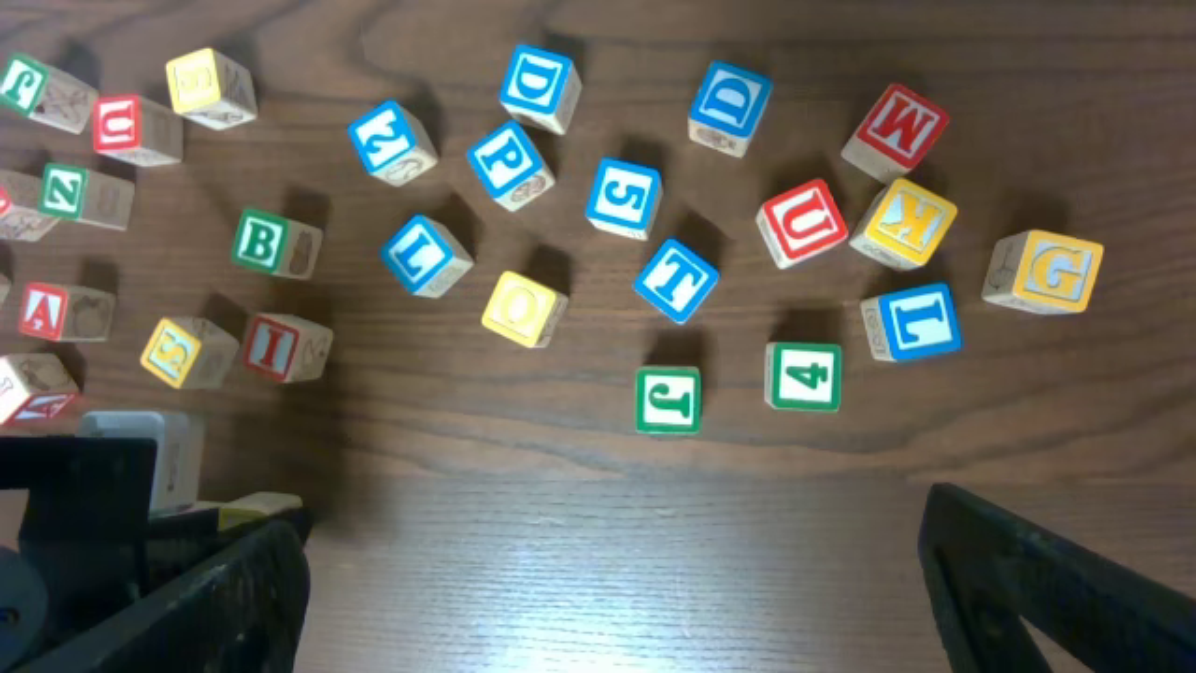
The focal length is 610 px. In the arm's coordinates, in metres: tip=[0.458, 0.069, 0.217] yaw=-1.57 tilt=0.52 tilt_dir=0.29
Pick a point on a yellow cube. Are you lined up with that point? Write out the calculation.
Yellow cube: pixel (526, 307)
Going straight down, the gripper lands at: (660, 435)
Error right in the image ≈ -0.066 m
Error up in the image ≈ 0.060 m
Image right, in the arm's axes = (cos(yaw), sin(yaw)) = (cos(-1.57), sin(-1.57)) = (0.001, -1.000)
Image up, in the arm's axes = (-sin(yaw), cos(yaw)) = (1.000, 0.001)
Move = error right · image right + error up · image up = -0.066 · (0.001, -1.000) + 0.060 · (1.000, 0.001) = (0.060, 0.066) m
New position = tip + move = (0.458, 0.069) + (0.060, 0.066) = (0.518, 0.135) m
Length of the move = √(0.060² + 0.066²) = 0.089 m
Lined up (within 0.02 m)? 0.089 ≥ 0.02, so no
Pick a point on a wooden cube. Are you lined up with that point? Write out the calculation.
Wooden cube: pixel (189, 356)
Going straight down, the gripper lands at: (660, 435)
Error right in the image ≈ -0.255 m
Error up in the image ≈ 0.036 m
Image right, in the arm's axes = (cos(yaw), sin(yaw)) = (cos(-1.57), sin(-1.57)) = (0.001, -1.000)
Image up, in the arm's axes = (-sin(yaw), cos(yaw)) = (1.000, 0.001)
Move = error right · image right + error up · image up = -0.255 · (0.001, -1.000) + 0.036 · (1.000, 0.001) = (0.036, 0.255) m
New position = tip + move = (0.458, 0.069) + (0.036, 0.255) = (0.494, 0.324) m
Length of the move = √(0.036² + 0.255²) = 0.258 m
Lined up (within 0.02 m)? 0.258 ≥ 0.02, so no
